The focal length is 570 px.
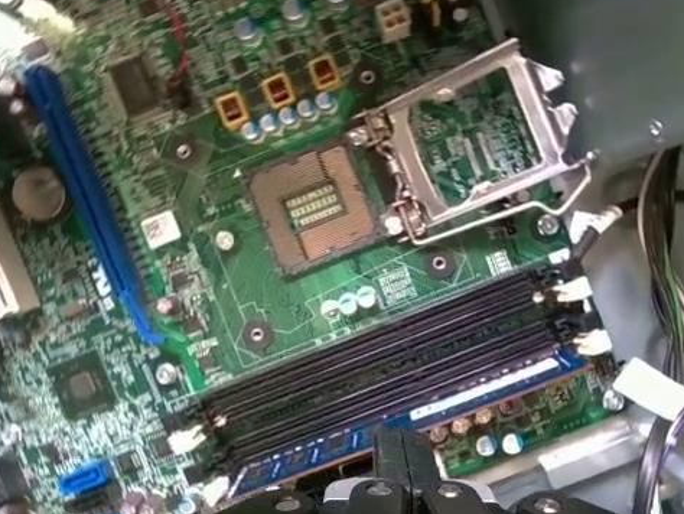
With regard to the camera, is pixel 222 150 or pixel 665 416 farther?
pixel 222 150

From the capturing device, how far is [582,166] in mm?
190

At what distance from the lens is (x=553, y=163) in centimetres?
19.1

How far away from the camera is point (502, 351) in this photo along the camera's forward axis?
8.35 inches

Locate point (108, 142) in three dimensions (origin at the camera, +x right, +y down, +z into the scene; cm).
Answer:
(-9.0, -4.4, 22.3)

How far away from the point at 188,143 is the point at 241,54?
1.56 inches

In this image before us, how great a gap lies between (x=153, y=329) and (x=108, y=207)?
0.050 m

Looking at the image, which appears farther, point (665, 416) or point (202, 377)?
point (202, 377)

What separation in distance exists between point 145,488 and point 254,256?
0.103m

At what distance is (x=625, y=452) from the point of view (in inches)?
8.68

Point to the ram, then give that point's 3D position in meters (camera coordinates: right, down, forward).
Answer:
(455,402), at (0.039, 0.050, 0.192)

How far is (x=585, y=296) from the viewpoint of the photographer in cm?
19.9

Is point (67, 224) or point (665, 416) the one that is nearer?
point (665, 416)

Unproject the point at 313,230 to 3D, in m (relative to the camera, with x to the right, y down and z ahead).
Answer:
(-0.011, -0.010, 0.217)

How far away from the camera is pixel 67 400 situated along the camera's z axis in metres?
0.226

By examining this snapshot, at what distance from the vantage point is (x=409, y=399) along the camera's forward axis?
212 millimetres

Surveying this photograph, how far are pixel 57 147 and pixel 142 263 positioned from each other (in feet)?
0.170

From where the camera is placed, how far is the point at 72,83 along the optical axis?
0.223 m
